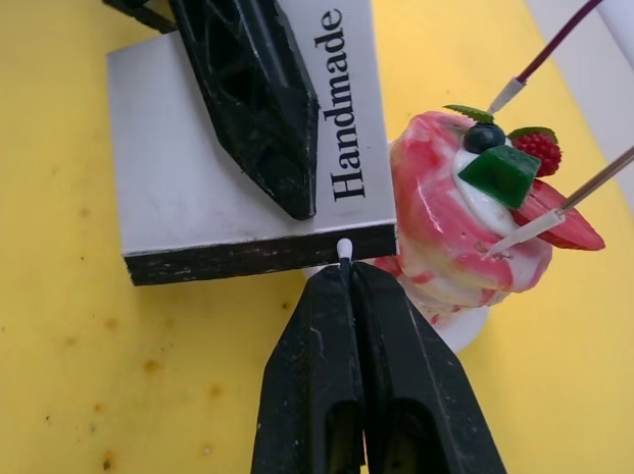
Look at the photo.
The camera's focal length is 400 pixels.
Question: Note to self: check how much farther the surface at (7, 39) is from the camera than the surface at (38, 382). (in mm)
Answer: 42

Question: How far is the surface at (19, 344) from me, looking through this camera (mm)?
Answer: 129

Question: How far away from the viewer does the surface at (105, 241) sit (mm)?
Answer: 152

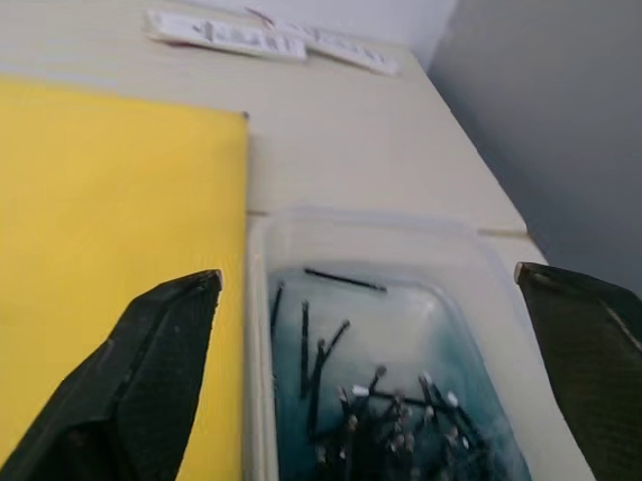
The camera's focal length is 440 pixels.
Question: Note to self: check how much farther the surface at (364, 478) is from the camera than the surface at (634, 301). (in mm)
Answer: 116

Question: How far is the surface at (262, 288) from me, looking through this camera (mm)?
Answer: 203

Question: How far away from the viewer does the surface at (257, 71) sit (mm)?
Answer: 460

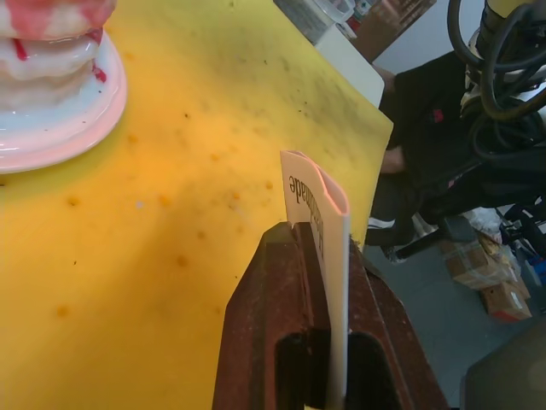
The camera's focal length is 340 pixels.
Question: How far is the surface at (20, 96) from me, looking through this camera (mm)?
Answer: 114

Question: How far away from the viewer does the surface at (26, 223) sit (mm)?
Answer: 112

